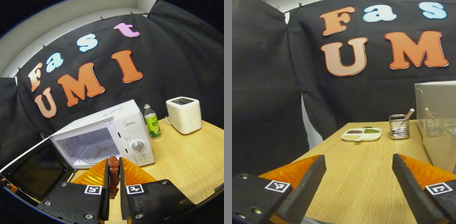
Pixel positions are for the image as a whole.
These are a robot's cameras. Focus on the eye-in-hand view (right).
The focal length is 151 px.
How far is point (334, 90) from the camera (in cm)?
103.1
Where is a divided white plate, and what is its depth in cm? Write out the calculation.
Position in the image: (362, 134)
Opposite edges: (342, 134), (381, 134)
Size in the image = 381 − 342 = 39 px
True size ≈ 16.9 cm
Depth = focal length × true size / size in the image = 151 × 16.9 / 39 = 65.4 cm
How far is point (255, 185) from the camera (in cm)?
6.3
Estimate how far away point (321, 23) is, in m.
1.05
